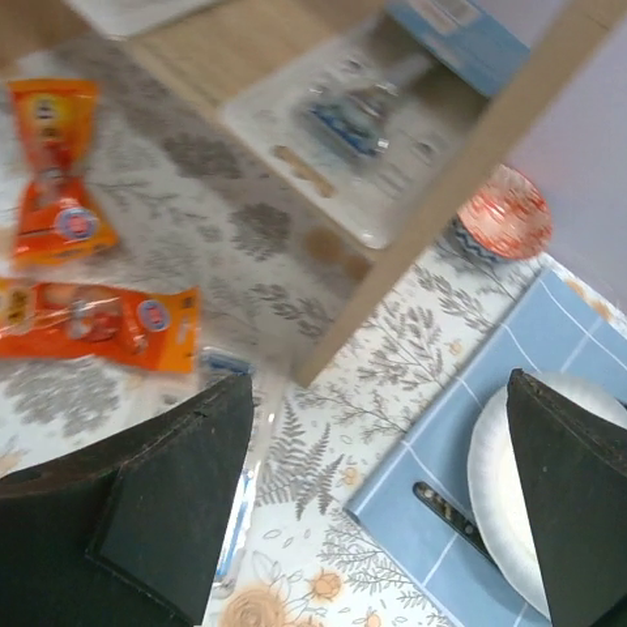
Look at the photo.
If I push the orange snack packet at (x=63, y=225) from its left side, will it move away from the centre or toward the centre of the photo?

Toward the centre

Suppose two copies of the orange snack packet at (x=63, y=225) slid sideways at the same speed in opposite directions. Which way, left or right, is the one that exits the photo first going?

Left

